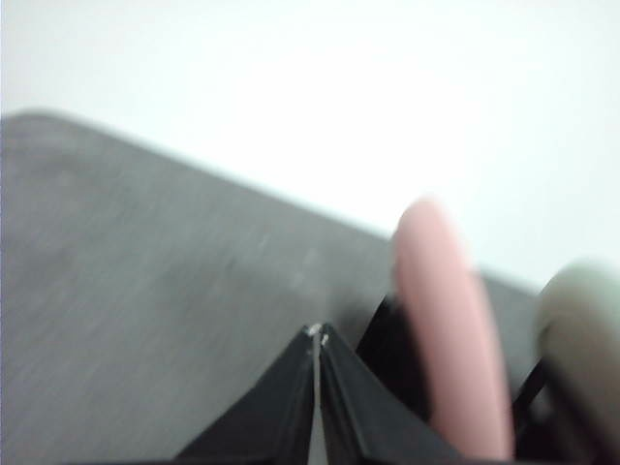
camera depth of the green plate near (580, 339) = 0.313 metres.
point (349, 410) distance from lens = 0.080 metres.
point (73, 147)/point (592, 410) closer to camera = Point (592, 410).
